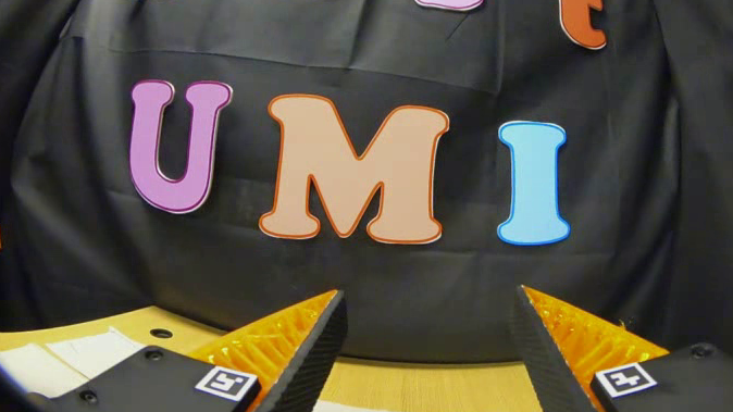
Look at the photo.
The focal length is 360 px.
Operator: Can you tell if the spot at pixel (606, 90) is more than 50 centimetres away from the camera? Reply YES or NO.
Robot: YES
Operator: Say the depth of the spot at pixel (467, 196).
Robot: 62 centimetres
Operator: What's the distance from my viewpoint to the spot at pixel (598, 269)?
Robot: 64 centimetres
